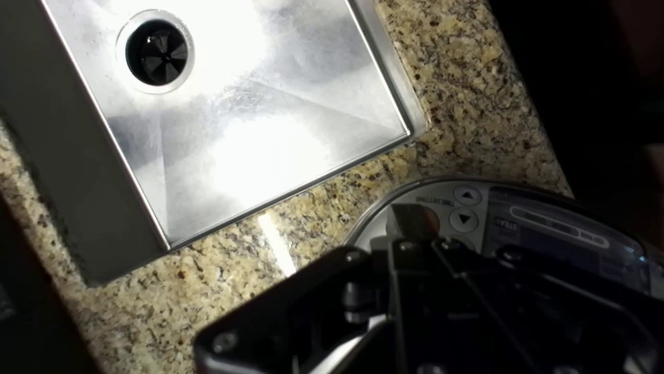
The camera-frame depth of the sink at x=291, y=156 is 52 cm.
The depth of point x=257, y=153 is 52 cm.
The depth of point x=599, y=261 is 20 cm.
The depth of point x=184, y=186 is 53 cm.
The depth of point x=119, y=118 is 54 cm.
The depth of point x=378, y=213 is 21 cm.
